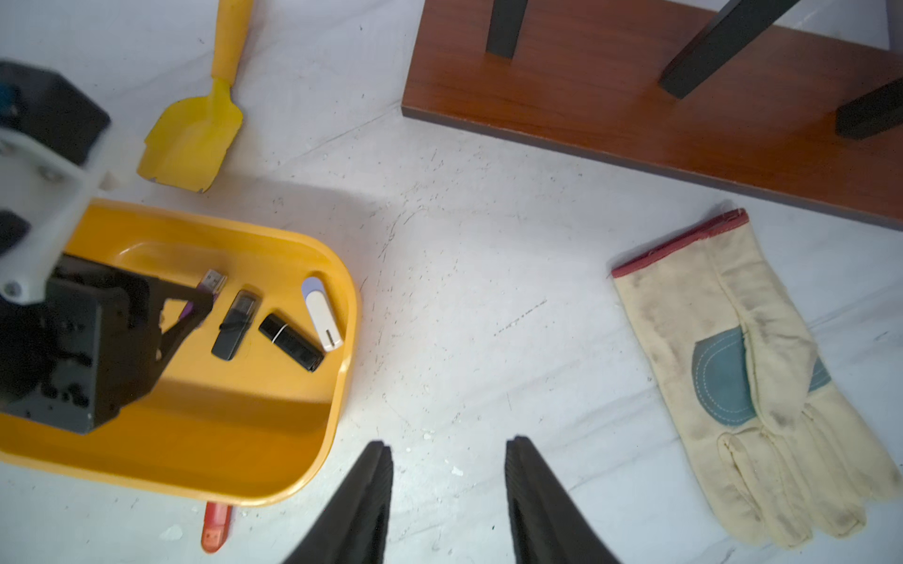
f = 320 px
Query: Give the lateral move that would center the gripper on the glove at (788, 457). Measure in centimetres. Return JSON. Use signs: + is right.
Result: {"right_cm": 27.9}
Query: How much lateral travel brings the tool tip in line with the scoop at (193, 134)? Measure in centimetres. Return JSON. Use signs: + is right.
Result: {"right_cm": -23.2}
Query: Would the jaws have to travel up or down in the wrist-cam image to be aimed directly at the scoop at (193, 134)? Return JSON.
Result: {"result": "up"}
